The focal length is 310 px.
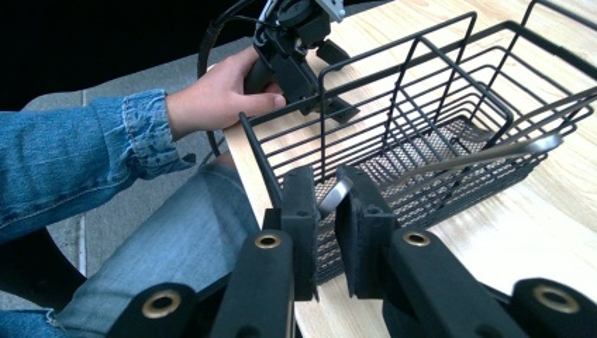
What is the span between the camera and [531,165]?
0.242m

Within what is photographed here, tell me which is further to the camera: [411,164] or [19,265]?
[19,265]

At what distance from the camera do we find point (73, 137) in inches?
11.03

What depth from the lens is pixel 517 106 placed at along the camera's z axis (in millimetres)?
327

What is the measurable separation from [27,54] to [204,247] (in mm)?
1351

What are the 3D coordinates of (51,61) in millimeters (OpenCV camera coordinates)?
(-1005, -438, 1237)

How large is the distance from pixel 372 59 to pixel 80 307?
0.448 metres

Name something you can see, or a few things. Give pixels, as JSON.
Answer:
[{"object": "basket", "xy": [423, 90]}, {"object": "silver utensil", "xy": [456, 161]}]

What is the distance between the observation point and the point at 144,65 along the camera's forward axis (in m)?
1.408

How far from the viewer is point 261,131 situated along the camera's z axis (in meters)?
0.349

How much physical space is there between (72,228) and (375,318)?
1.226 m

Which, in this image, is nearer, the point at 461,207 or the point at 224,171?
the point at 461,207

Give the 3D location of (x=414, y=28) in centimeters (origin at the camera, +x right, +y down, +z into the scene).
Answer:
(16.2, -19.4, 42.2)

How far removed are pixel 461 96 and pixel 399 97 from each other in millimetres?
69

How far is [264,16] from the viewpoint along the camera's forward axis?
0.286 meters

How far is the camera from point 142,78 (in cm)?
144.5

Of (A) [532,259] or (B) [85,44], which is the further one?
(B) [85,44]

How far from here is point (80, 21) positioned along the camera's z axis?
3.820ft
